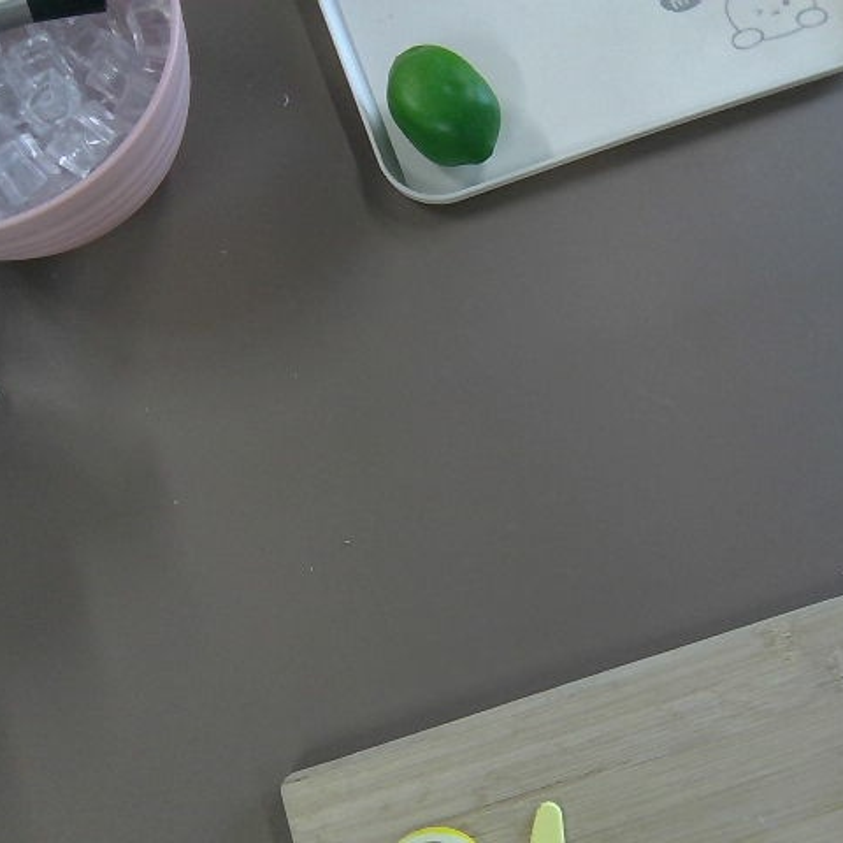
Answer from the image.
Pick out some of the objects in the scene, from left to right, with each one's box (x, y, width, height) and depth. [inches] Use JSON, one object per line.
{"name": "clear ice cube", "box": [21, 70, 62, 67], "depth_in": 15.7}
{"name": "clear ice cube", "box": [46, 104, 72, 73], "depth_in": 15.5}
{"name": "clear ice cube", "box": [84, 37, 55, 65], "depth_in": 15.9}
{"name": "green lime", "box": [386, 46, 115, 121], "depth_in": 16.3}

